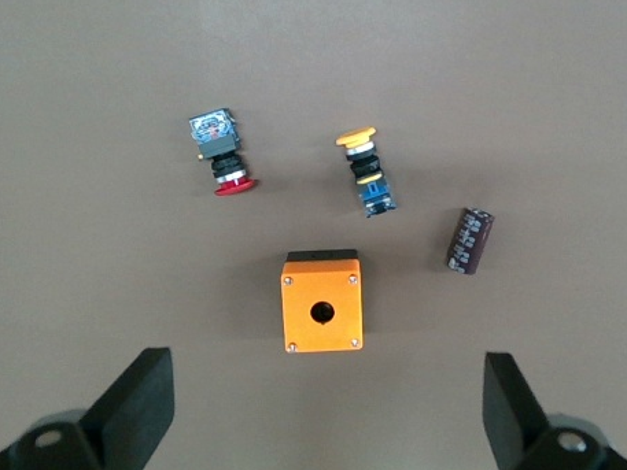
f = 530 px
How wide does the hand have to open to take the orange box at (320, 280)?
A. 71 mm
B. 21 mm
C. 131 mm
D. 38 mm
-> A
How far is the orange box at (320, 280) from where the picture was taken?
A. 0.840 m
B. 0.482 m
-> B
